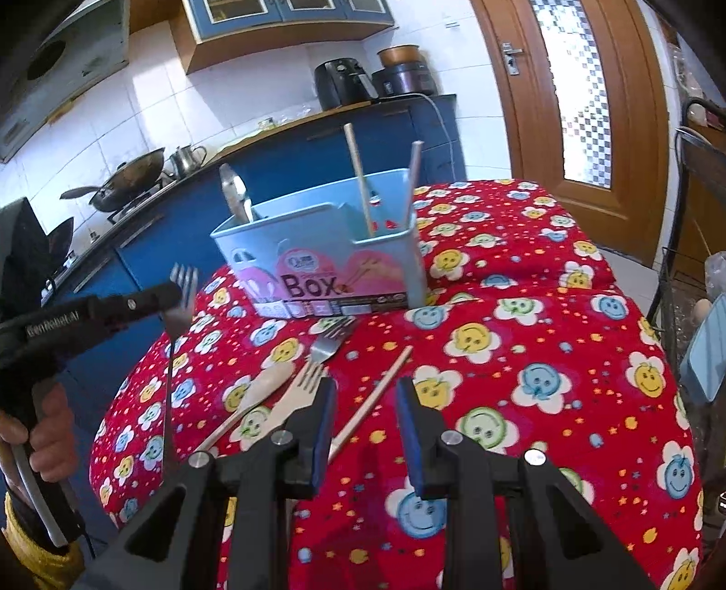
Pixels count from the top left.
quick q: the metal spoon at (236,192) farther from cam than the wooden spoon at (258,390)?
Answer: Yes
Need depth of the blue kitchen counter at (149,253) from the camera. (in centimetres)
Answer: 59.7 centimetres
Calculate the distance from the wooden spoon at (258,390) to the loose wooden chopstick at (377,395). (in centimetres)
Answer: 10.2 centimetres
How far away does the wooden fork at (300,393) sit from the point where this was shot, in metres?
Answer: 0.193 metres
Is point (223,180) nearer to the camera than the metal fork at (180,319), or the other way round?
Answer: The metal fork at (180,319)
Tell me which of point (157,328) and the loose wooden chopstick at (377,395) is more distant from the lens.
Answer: Point (157,328)
